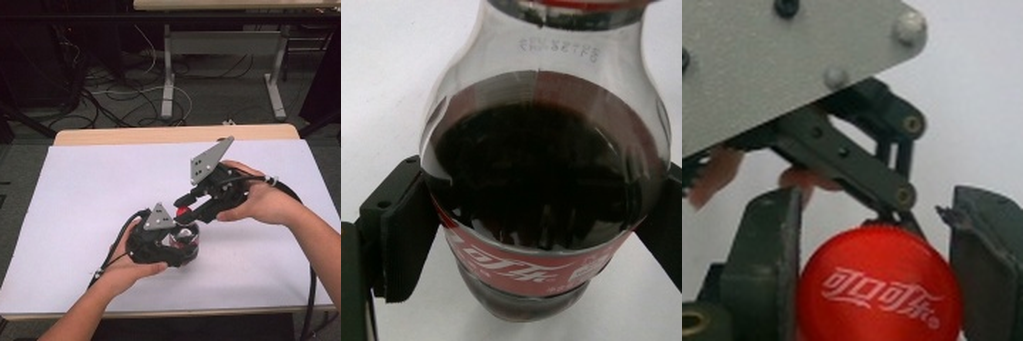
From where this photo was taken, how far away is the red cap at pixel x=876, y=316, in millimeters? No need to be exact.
102 millimetres
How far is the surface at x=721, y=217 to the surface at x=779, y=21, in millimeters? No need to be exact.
233 millimetres
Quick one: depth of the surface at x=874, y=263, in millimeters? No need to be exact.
107 millimetres
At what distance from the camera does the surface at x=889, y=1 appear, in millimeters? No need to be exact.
102 millimetres
